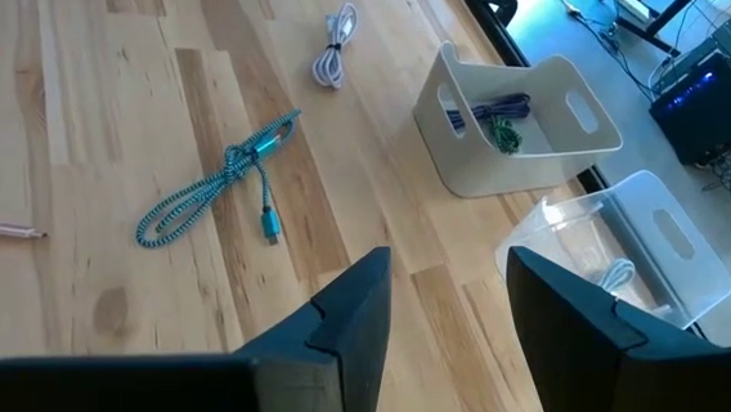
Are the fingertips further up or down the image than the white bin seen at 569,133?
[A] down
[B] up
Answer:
[A]
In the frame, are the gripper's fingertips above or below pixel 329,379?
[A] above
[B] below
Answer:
[A]
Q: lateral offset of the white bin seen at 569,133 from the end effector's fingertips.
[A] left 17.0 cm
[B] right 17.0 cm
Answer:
[B]
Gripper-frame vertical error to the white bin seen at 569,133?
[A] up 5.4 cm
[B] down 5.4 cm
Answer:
[B]
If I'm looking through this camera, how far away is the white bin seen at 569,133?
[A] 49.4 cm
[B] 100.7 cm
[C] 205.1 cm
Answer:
[A]
